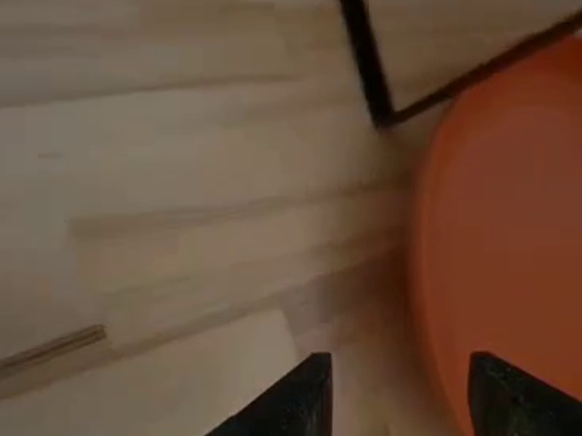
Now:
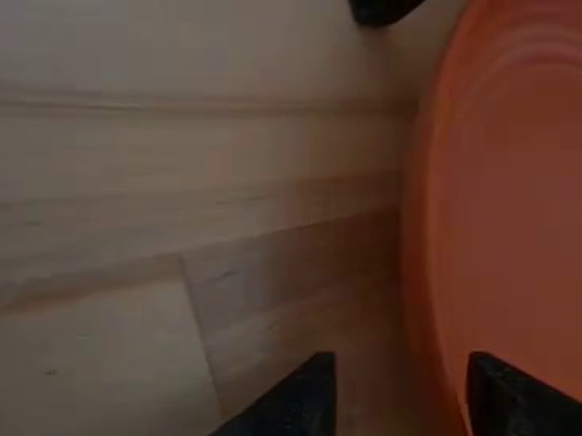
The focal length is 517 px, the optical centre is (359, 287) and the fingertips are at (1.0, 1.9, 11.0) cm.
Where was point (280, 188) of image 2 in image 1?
[325, 245]
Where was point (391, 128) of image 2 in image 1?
[398, 195]
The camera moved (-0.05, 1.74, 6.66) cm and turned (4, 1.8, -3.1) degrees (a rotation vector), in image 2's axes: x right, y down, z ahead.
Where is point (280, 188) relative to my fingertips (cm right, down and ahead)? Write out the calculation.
Same point in image 1: (325, 245)
Lens distortion: small
With the camera's turn undone = (325, 245) rotated by (-4, -1.8, 3.1) degrees = (310, 279)
Parallax in y = 279 - 188 = 91 px
Pixels from centre = 279 - 287 = -8 px
Depth = (focal length * move down - pixels from centre * move ahead) / parallax = (517 * 1.74 - (-8) * 6.66) / 91 = (899.58 - (-53.28)) / 91 = 952.86 / 91 = 10.5 cm
Right of the camera = (x - centre x) * depth / focal length = (280 - 359) * 10.5 / 517 = -1.6 cm
Down from the camera = (y - centre y) * depth / focal length = (188 - 287) * 10.5 / 517 = -2.0 cm
From the fingertips = (right, down, depth) - fingertips = (-1.6, -2.0, 10.5) - (1.0, 1.9, 11.0) = (-2.6, -3.9, -0.5) cm
Between the fingers? no
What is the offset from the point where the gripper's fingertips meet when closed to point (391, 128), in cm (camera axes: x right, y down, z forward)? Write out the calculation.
Same point in image 1: (398, 195)
Lens distortion: small
With the camera's turn undone = (398, 195) rotated by (-4, -1.8, 3.1) degrees = (385, 234)
Parallax in y = 234 - 128 = 106 px
Pixels from centre = 234 - 287 = -53 px
Depth = (focal length * move down - pixels from centre * move ahead) / parallax = (517 * 1.74 - (-53) * 6.66) / 106 = (899.58 - (-352.98)) / 106 = 1252.56 / 106 = 11.8 cm
Right of the camera = (x - centre x) * depth / focal length = (391 - 359) * 11.8 / 517 = 0.7 cm
Down from the camera = (y - centre y) * depth / focal length = (128 - 287) * 11.8 / 517 = -3.6 cm
From the fingertips = (right, down, depth) - fingertips = (0.7, -3.6, 11.8) - (1.0, 1.9, 11.0) = (-0.3, -5.5, 0.8) cm
Between the fingers? no
